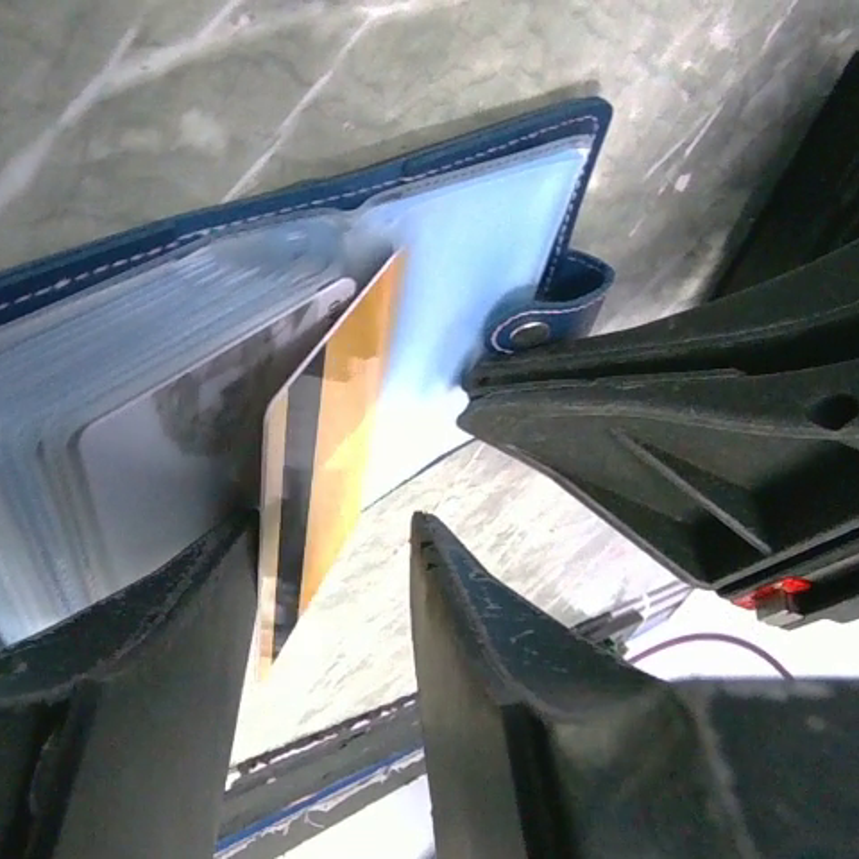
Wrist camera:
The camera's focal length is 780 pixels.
- how much further does the gripper need to advance to be level with the card holder at 537,303
[millimetres] Roughly is fine.
- 60 millimeters
- Lateral offset direction of the card holder at 537,303 relative to the TCP: left or right?
- right
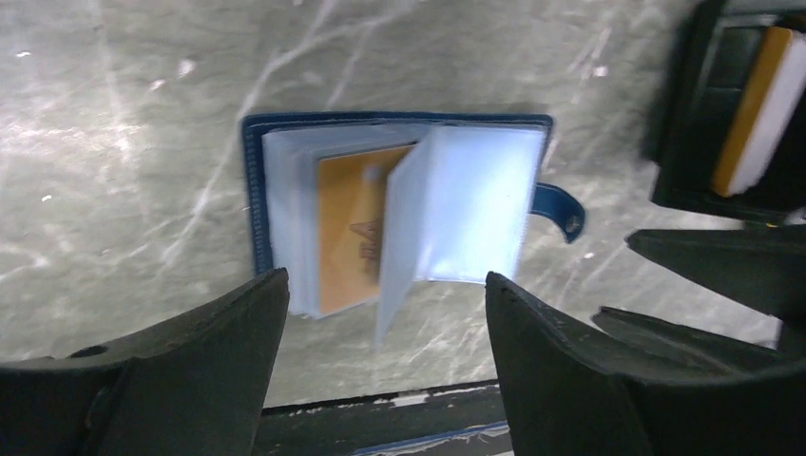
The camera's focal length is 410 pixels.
- how much further does the gripper need to advance to be level with the orange-gold card at 351,184
[millimetres] Roughly is fine.
- 49 millimeters
- Lateral offset direction of the orange-gold card at 351,184 relative to the TCP: left or right?
- left
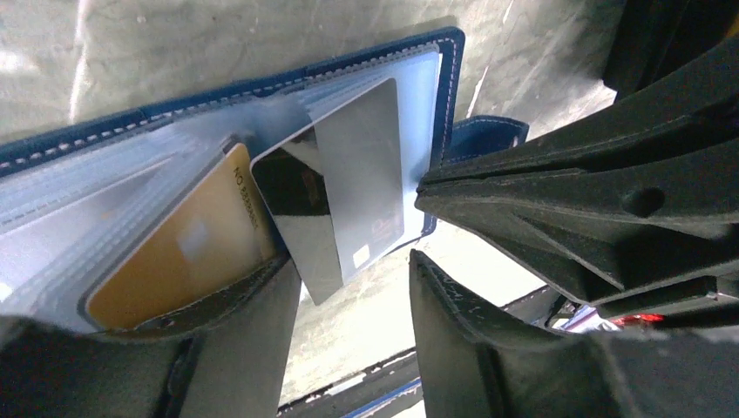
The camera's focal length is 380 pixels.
- Lateral offset direction of the gold credit card at 208,244 relative to the TCP: left or right?
- left
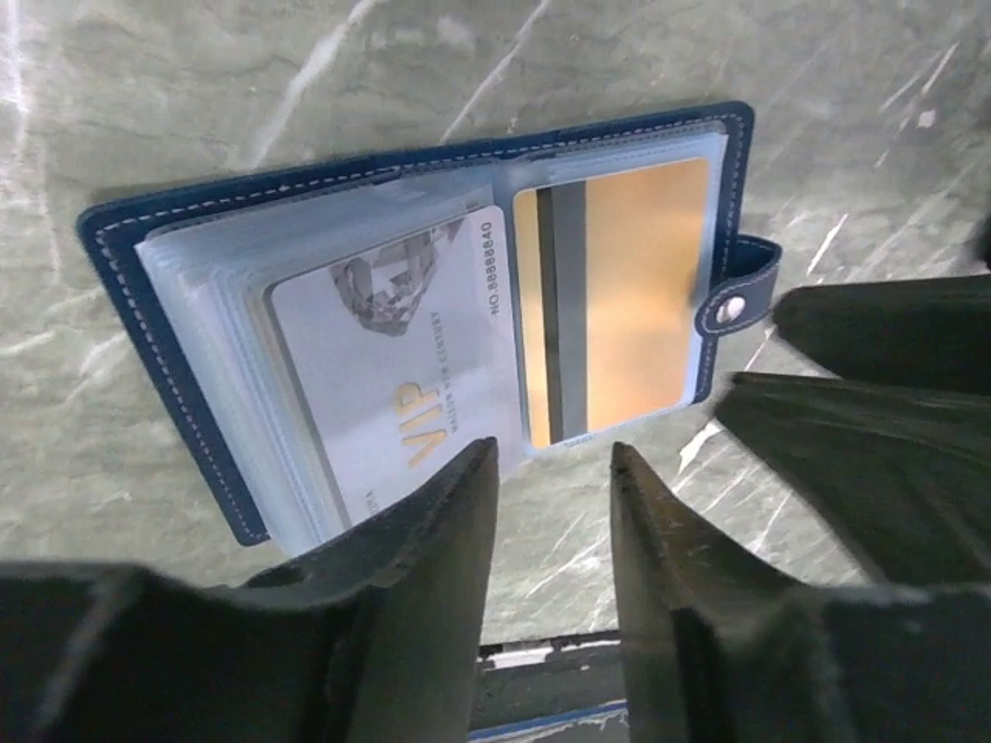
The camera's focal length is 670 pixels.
- Lateral offset direction of the whitish credit card at 397,316 relative to the TCP: left or right?
- left
